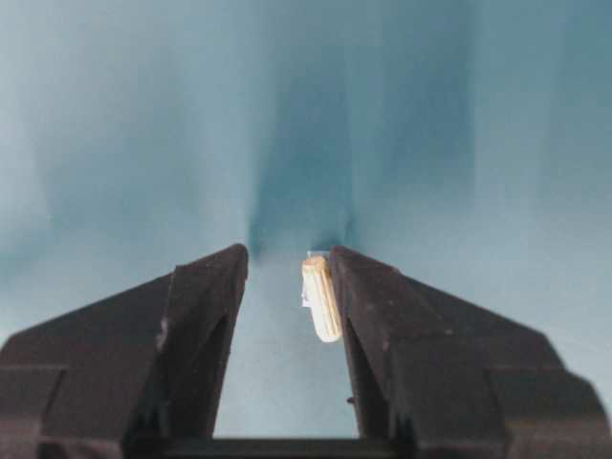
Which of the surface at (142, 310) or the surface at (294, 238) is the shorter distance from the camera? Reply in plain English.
That would be the surface at (142, 310).
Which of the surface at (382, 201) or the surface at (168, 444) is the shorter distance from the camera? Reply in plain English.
That would be the surface at (168, 444).
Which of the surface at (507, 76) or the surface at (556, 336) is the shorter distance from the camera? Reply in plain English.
That would be the surface at (507, 76).
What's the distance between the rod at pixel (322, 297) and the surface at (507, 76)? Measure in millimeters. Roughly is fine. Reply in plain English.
Best guess: 79 millimeters.
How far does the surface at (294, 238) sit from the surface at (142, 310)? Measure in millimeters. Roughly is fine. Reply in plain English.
Around 84 millimeters.
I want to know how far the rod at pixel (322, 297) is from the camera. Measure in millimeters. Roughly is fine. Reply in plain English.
It's 182 millimeters away.
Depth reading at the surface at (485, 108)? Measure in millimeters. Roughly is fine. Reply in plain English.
Close to 166 millimeters.
